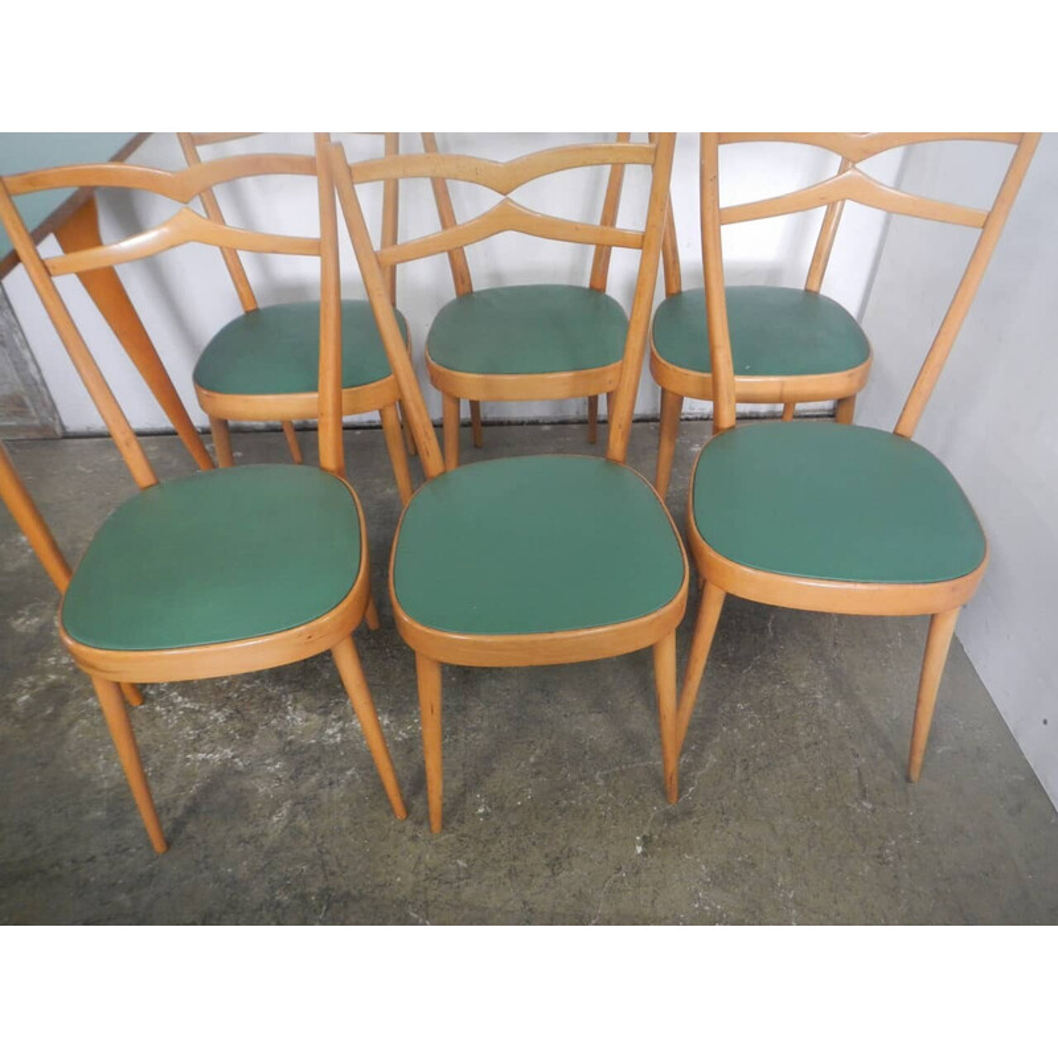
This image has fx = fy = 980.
The depth of the green upholstered cushion at (216,561) is 1.26 m.
From where the picture was taken, the chair leg at (368,720) is about 1.34 m away.
In camera coordinates, the spot at (732,439) has a depth of 1.45 m.
The scene depth at the spot at (857,496) is 1.32 m.
The spot at (882,446) has a depth from the camera of 1.42 m.
